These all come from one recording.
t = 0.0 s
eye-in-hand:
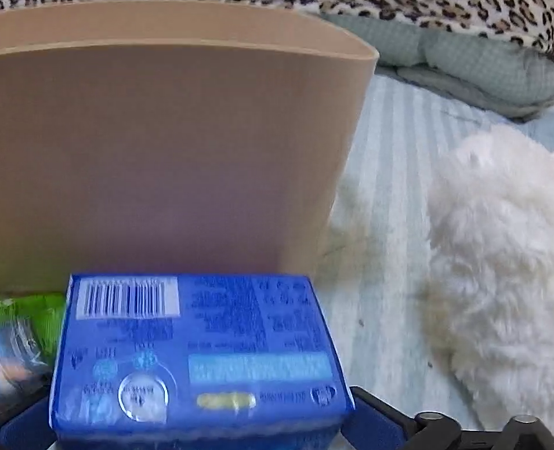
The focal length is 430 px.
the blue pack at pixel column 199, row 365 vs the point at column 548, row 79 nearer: the blue pack at pixel column 199, row 365
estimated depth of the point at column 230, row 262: 18.3 cm
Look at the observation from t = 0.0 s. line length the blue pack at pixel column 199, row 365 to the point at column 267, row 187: 7.0 cm
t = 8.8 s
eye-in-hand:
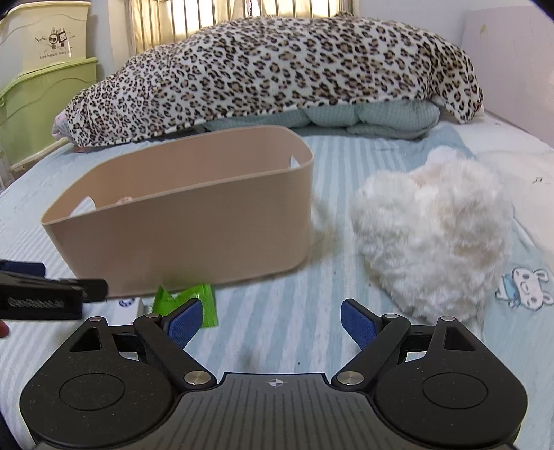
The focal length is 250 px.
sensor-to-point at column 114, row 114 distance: 69.8 cm
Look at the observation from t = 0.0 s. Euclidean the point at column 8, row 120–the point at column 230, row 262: 10.5 cm
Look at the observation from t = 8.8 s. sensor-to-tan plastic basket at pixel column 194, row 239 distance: 21.8 cm
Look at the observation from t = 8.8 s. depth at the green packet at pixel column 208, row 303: 24.3 cm
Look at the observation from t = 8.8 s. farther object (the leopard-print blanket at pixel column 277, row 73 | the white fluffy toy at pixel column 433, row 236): the leopard-print blanket
